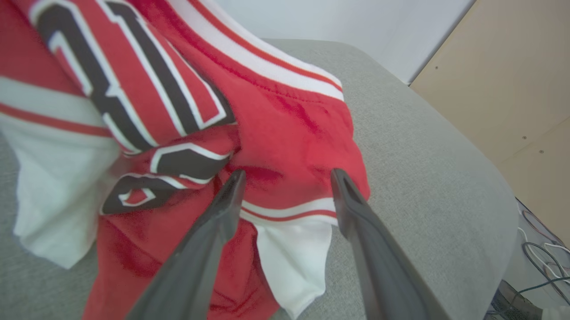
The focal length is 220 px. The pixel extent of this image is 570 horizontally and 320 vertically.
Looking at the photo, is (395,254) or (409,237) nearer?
(395,254)

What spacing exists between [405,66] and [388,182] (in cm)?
97.8

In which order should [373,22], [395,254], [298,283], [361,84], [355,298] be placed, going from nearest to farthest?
[395,254] → [298,283] → [355,298] → [361,84] → [373,22]

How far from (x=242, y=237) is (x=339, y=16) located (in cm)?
69.5

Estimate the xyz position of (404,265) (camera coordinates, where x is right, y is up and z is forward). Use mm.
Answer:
(34, -28, 61)

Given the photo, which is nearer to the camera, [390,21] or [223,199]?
[223,199]

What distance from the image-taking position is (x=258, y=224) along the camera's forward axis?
128mm

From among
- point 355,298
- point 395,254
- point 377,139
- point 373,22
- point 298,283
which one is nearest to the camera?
point 395,254

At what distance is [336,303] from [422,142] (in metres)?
0.261

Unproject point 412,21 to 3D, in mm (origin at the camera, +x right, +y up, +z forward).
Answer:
(461, 540, 760)

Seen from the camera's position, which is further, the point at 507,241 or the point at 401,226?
the point at 507,241

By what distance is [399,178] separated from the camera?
0.781ft

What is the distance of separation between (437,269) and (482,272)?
0.074 metres

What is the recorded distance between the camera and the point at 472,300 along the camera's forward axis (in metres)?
0.194

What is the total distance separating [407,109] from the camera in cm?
35.6

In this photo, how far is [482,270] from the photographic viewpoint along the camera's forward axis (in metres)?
0.219

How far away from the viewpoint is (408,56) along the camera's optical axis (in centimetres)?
91.3

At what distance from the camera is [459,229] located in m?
0.235

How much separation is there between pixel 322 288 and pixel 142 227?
106 millimetres

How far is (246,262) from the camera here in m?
0.119

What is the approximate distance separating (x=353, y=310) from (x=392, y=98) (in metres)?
0.330

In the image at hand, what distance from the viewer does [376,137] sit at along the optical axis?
0.267 metres

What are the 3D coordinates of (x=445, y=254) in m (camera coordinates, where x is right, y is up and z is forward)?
(0.157, -0.084, 0.207)
